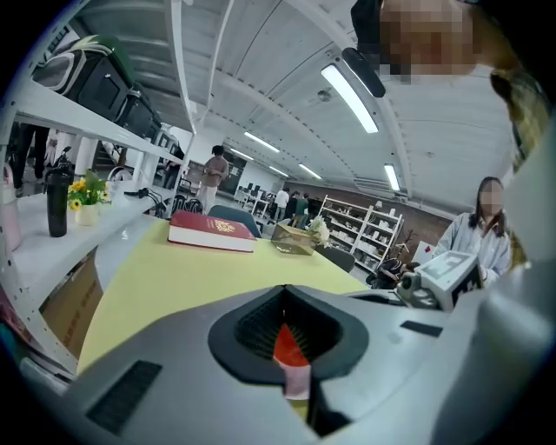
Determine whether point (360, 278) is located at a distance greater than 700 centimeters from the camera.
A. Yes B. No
B
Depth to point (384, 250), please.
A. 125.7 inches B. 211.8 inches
A
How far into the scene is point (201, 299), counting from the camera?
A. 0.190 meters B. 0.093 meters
A
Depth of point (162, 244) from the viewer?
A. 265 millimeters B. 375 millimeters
A
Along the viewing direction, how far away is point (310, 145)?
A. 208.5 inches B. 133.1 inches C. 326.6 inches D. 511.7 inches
B
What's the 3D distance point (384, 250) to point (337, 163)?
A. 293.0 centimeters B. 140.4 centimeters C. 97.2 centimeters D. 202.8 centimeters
A
